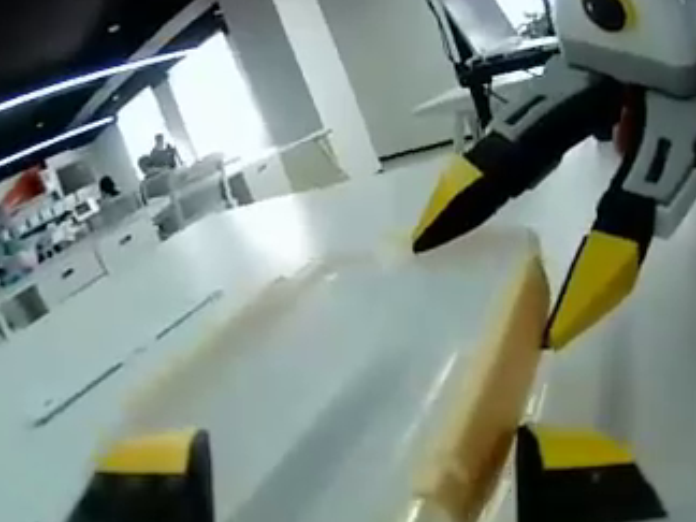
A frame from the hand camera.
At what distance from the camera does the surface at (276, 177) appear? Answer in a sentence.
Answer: The estimated depth of the surface at (276, 177) from the camera is 11.1ft.
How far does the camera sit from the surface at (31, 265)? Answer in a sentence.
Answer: In camera coordinates, the surface at (31, 265) has a depth of 8.5ft.
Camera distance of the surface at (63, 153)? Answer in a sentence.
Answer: In this image, the depth of the surface at (63, 153) is roughly 19.4ft.
